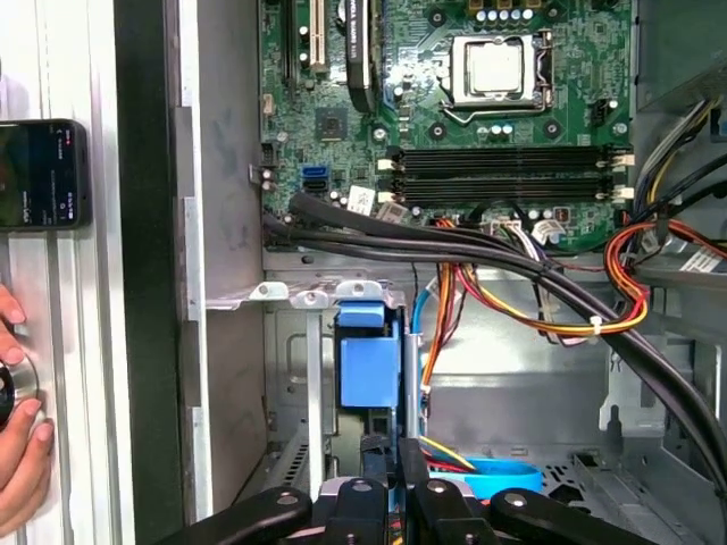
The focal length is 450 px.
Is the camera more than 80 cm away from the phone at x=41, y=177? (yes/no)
no
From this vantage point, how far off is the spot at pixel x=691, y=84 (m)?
That's 0.252 m.
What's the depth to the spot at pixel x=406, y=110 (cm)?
30.1 cm or so.
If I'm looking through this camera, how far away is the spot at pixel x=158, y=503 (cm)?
About 16.1 cm.
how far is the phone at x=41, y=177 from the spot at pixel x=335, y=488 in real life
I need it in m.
My estimate is 0.338 m.
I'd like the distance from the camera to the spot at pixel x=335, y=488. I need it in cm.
I'd estimate 11.3 cm.
